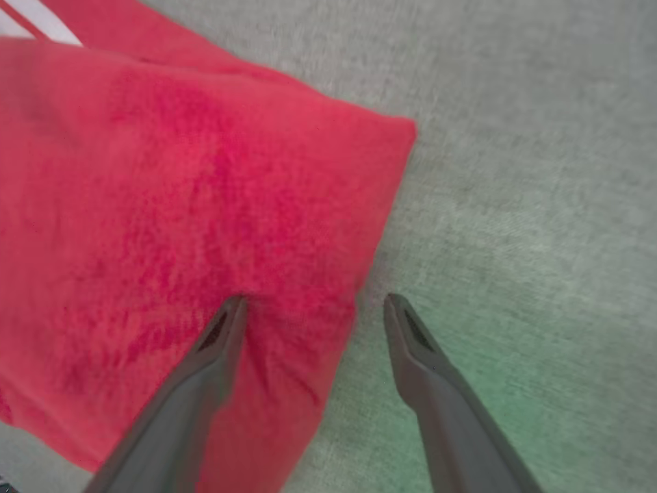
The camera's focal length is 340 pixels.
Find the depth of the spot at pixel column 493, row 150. 106mm
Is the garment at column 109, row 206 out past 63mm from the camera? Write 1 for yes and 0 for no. 1
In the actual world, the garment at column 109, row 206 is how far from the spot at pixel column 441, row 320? 118mm
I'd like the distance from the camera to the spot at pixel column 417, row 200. 108mm
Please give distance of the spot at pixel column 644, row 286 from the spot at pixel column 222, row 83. 141mm
